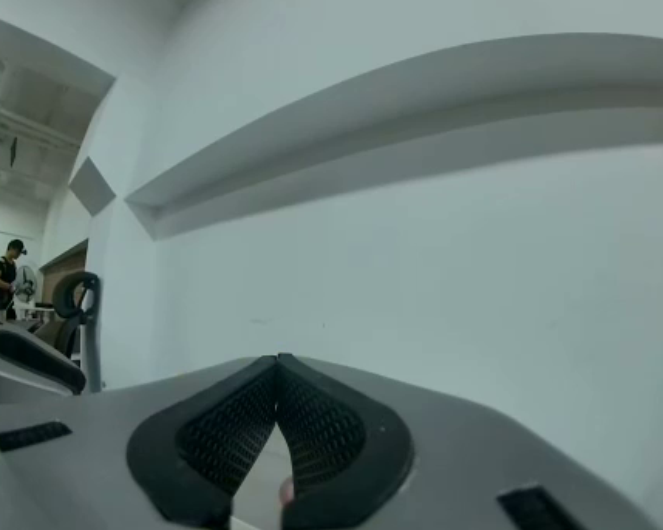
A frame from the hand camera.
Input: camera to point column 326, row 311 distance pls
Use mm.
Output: 498
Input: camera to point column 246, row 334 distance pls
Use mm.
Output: 565
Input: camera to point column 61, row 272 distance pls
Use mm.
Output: 1606
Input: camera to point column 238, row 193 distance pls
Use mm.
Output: 623
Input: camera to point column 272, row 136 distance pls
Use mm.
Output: 489
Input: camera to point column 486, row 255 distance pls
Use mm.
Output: 402
